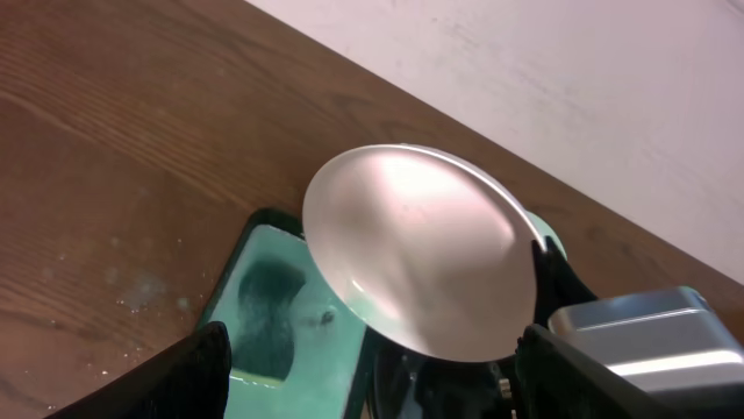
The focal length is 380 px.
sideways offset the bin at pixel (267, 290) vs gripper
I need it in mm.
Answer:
left 122
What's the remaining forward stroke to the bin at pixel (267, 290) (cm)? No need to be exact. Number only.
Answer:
28
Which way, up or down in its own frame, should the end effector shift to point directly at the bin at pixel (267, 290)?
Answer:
down
